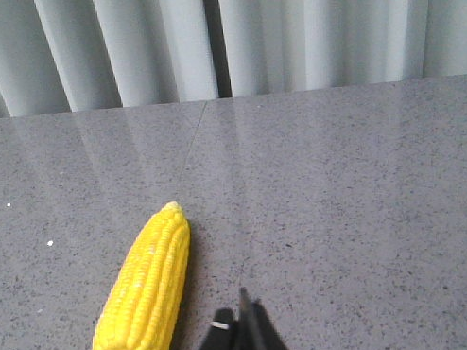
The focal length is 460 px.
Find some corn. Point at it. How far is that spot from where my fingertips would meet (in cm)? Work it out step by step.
Where the fingertips would meet: at (245, 342), depth ≈ 11.7 cm
Corn: at (136, 324), depth ≈ 28.7 cm
Ahead = object depth − fingertip depth = 28.7 − 11.7 = 17.0 cm
Right of the fingertips ≈ -6.3 cm
Down from the fingertips ≈ 3.6 cm
Straight-line distance = √(ahead² + right² + down²) = √(17.0² + (-6.3)² + 3.6²) = 18.5 cm
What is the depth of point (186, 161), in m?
0.558
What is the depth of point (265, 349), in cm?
9.0
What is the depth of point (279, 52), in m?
0.683
